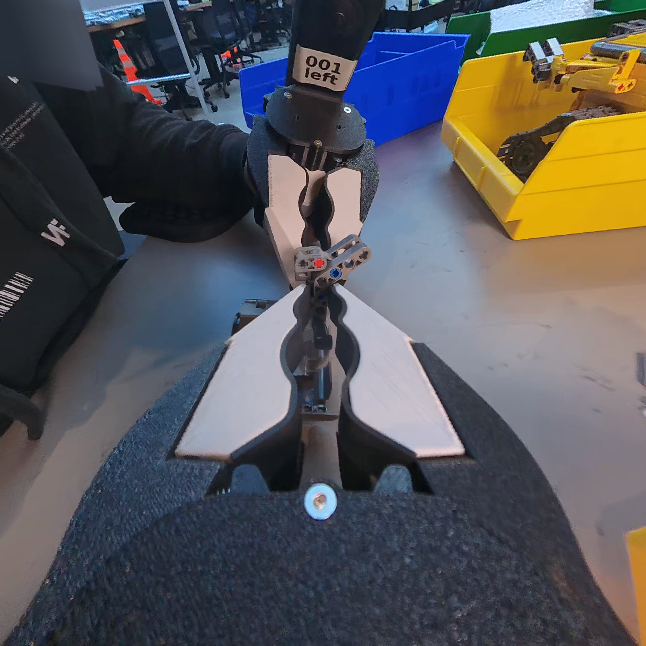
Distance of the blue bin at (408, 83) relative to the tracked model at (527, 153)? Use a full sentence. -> The estimated distance from the blue bin at (408, 83) to the tracked model at (527, 153) is 21 centimeters.
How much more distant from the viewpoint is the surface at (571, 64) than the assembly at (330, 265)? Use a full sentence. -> Subtracting the depth of the assembly at (330, 265) from that of the surface at (571, 64) gives 10 centimeters.
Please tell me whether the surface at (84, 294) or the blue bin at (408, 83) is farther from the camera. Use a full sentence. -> When the surface at (84, 294) and the blue bin at (408, 83) are compared by camera distance, the farther is the blue bin at (408, 83).
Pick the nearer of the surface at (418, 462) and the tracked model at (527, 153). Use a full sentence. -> Comparing how far the surface at (418, 462) and the tracked model at (527, 153) are from the camera, the nearer is the surface at (418, 462).
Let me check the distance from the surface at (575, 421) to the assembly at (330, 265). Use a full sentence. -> The assembly at (330, 265) lies at a distance from the surface at (575, 421) of about 17 centimeters.
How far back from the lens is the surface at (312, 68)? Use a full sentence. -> The depth at the surface at (312, 68) is 19 centimeters.
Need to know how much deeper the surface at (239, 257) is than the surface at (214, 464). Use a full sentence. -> Along the optical axis, the surface at (239, 257) is offset behind the surface at (214, 464) by 25 centimeters.
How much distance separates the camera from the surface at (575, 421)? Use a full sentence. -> From the lens, the surface at (575, 421) is about 17 centimeters away.
